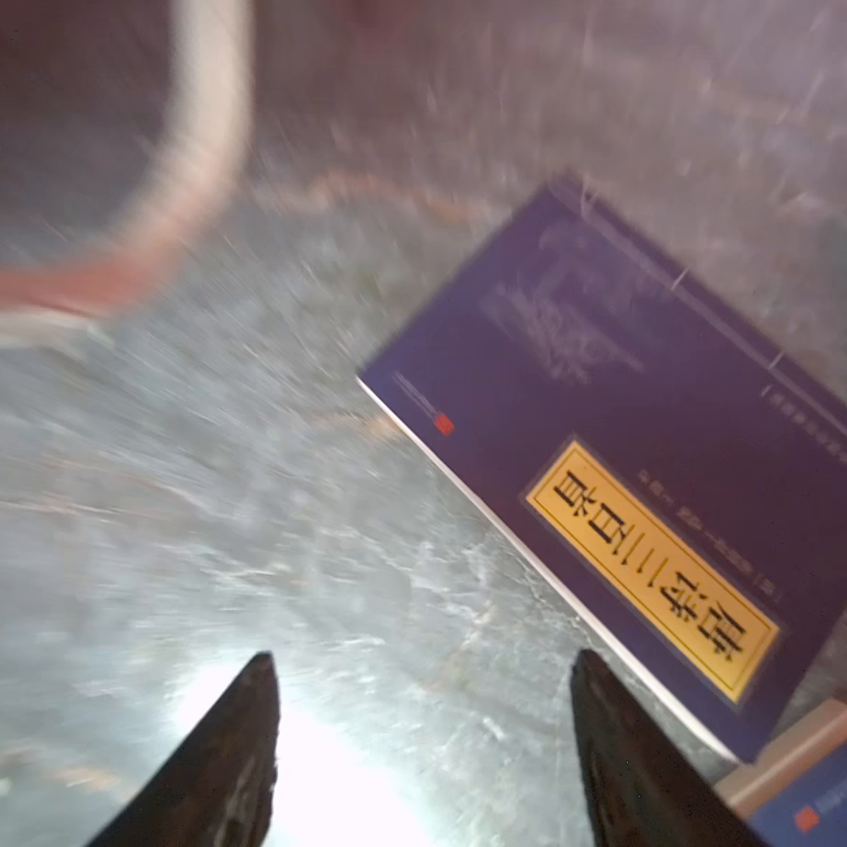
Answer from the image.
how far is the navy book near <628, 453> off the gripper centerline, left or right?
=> 8.2cm to the right
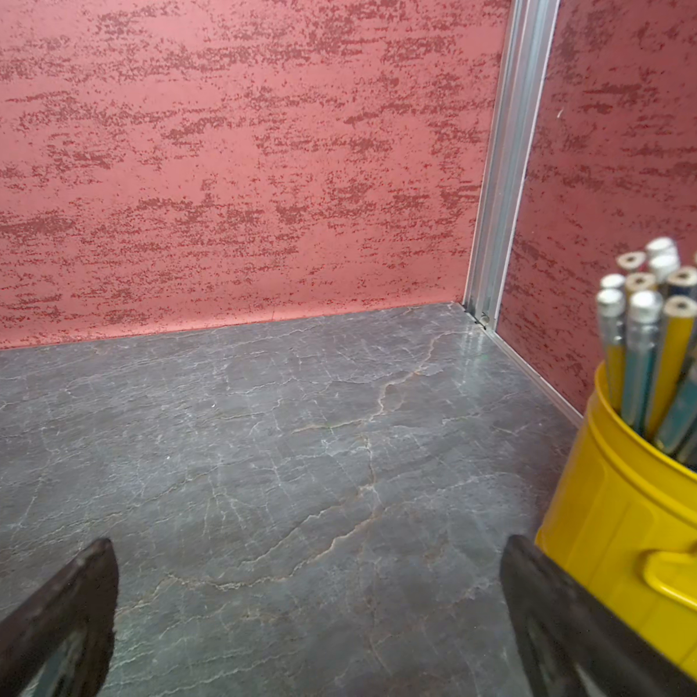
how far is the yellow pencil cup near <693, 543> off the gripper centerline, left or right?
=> 12.9cm to the right
